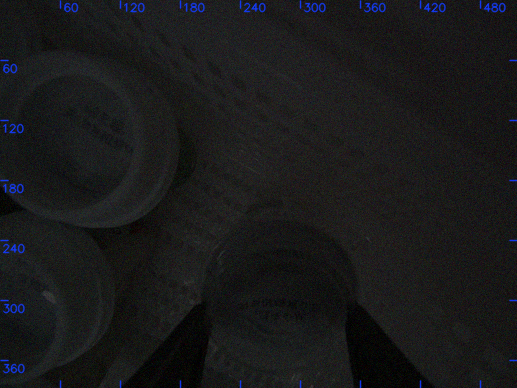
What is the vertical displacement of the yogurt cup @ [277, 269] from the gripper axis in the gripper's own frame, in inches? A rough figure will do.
Up: 1 in.
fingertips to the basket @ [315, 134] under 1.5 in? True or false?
False.
